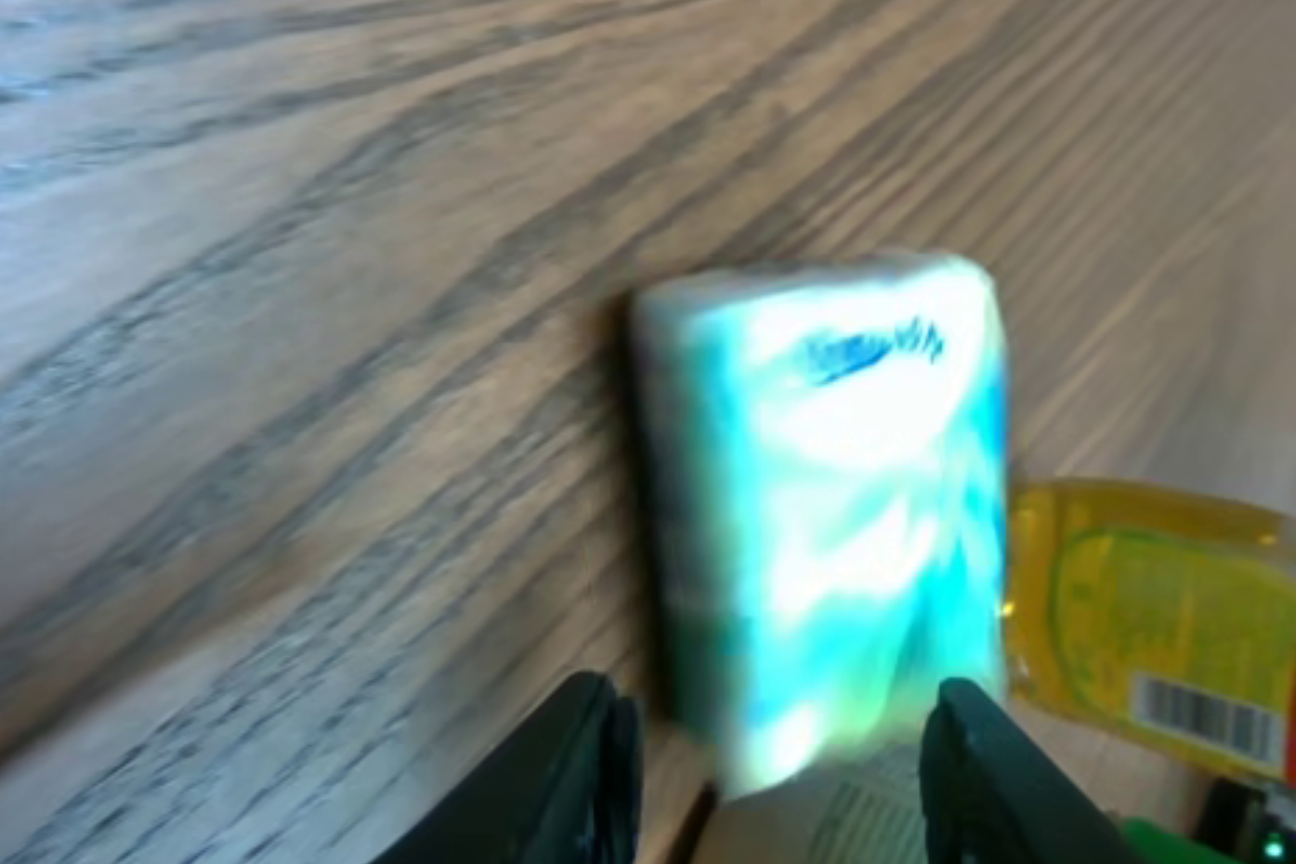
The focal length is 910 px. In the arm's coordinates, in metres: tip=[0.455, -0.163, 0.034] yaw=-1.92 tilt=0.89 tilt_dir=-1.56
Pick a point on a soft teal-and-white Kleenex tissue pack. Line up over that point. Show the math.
Soft teal-and-white Kleenex tissue pack: at (820, 369)
Going straight down, the gripper lands at: (510, 606)
Gap right in the picture ≈ 0.035 m
Gap up in the picture ≈ 0.032 m
Picture right, in the arm's axes = (cos(yaw), sin(yaw)) = (cos(-1.92), sin(-1.92)) = (-0.342, -0.940)
Picture up, in the arm's axes = (-sin(yaw), cos(yaw)) = (0.940, -0.342)
Move = gap right × picture right + gap up × picture up = 0.035 × (-0.342, -0.940) + 0.032 × (0.940, -0.342) = (0.018, -0.044) m
New position = tip + move = (0.455, -0.163) + (0.018, -0.044) = (0.473, -0.207) m
Length of the move = √(0.018² + (-0.044)²) = 0.048 m
Lined up to begin with (within 0.02 m)? 0.048 ≥ 0.02, so no
